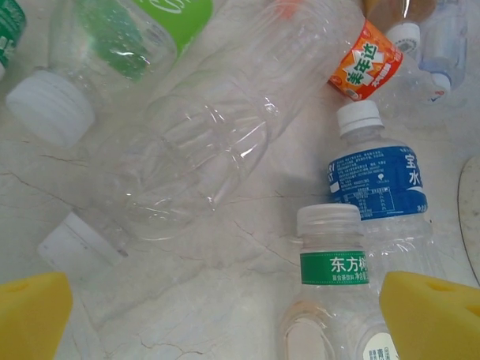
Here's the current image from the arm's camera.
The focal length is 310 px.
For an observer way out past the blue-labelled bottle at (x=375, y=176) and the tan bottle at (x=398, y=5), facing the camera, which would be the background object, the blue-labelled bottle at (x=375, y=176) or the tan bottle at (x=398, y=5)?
the blue-labelled bottle
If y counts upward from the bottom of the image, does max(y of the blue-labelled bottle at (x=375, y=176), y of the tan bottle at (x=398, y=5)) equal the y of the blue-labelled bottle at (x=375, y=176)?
no
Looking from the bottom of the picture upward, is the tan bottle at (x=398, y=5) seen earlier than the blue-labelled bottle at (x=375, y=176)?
no
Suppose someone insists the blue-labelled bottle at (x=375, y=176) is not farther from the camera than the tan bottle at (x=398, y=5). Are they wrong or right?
right
